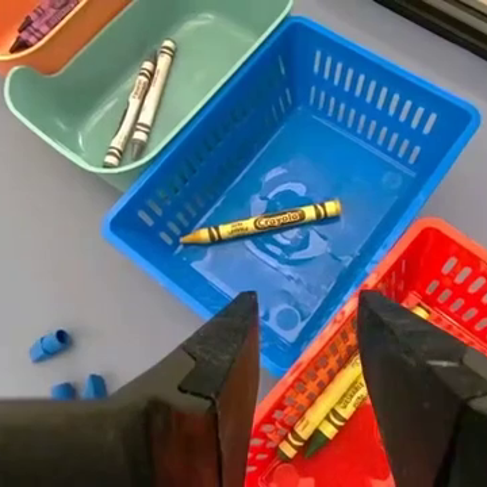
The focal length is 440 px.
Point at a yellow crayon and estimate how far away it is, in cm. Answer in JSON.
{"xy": [267, 222], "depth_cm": 24.7}
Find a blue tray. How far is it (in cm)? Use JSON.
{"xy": [325, 127], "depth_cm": 27.1}
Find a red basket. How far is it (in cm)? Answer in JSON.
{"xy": [438, 271], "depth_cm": 20.1}
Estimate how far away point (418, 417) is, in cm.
7.2
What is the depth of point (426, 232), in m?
0.187
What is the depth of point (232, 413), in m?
0.070
